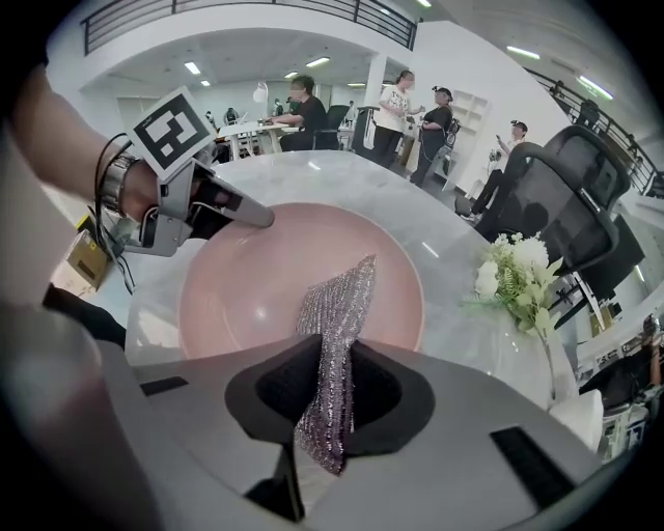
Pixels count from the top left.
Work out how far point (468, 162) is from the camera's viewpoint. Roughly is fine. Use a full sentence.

The z-distance from the camera to point (468, 162) is 218 centimetres.

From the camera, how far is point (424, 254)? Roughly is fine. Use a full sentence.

The camera sees point (424, 254) at a depth of 24 centimetres.

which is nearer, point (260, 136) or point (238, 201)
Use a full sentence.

Of point (260, 136) and point (238, 201), nearest the camera position is point (238, 201).

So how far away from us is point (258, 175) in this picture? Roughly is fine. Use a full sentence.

The camera depth at point (258, 175) is 38 centimetres.

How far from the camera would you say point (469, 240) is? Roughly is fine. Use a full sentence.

The photo places point (469, 240) at a depth of 29 centimetres.

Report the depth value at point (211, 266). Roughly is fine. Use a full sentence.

From the lens, point (211, 266) is about 16 centimetres away.

